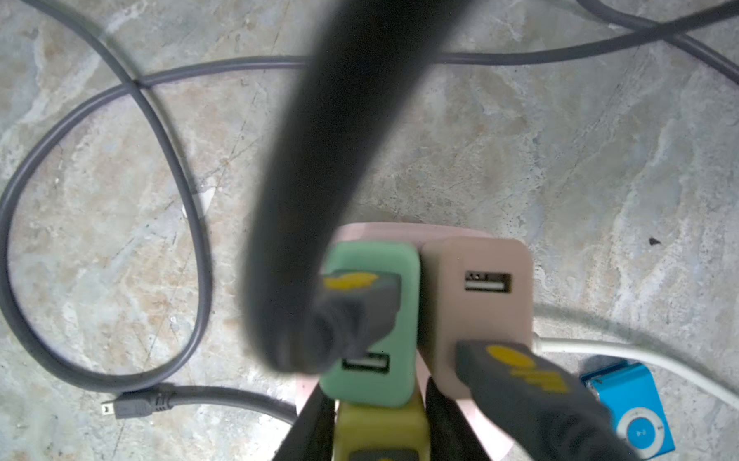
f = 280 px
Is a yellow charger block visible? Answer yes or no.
Yes
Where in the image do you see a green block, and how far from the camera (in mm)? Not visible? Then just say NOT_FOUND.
(372, 387), 72 mm
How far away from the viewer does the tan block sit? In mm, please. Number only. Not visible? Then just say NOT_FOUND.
73
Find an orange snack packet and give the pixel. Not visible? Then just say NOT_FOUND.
NOT_FOUND
